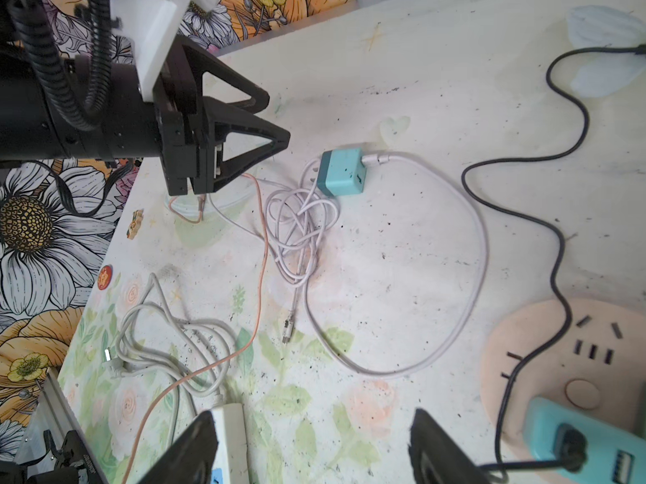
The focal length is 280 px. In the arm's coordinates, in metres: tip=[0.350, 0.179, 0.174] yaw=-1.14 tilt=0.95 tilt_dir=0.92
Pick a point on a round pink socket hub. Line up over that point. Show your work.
Round pink socket hub: at (596, 360)
Spot straight below the gripper: (421, 392)
Error right in the picture ≈ 0.103 m
Error up in the picture ≈ 0.021 m
Picture right, in the arm's axes = (cos(yaw), sin(yaw)) = (cos(-1.14), sin(-1.14)) = (0.418, -0.909)
Picture up, in the arm's axes = (-sin(yaw), cos(yaw)) = (0.909, 0.418)
Move = error right × picture right + error up × picture up = 0.103 × (0.418, -0.909) + 0.021 × (0.909, 0.418) = (0.062, -0.085) m
Goal = tip + move = (0.350, 0.179) + (0.062, -0.085) = (0.412, 0.094) m
Length of the move = √(0.062² + (-0.085)²) = 0.105 m
Already lined up (within 0.02 m)? 0.105 ≥ 0.02, so no
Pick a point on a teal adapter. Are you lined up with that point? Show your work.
Teal adapter: at (592, 452)
Spot straight below the gripper: (421, 392)
Error right in the picture ≈ 0.085 m
Error up in the picture ≈ -0.014 m
Picture right, in the arm's axes = (cos(yaw), sin(yaw)) = (cos(-1.14), sin(-1.14)) = (0.418, -0.909)
Picture up, in the arm's axes = (-sin(yaw), cos(yaw)) = (0.909, 0.418)
Move = error right × picture right + error up × picture up = 0.085 × (0.418, -0.909) + (-0.014) × (0.909, 0.418) = (0.023, -0.083) m
Goal = tip + move = (0.350, 0.179) + (0.023, -0.083) = (0.373, 0.096) m
Length of the move = √(0.023² + (-0.083)²) = 0.086 m
Lined up (within 0.02 m)? 0.086 ≥ 0.02, so no
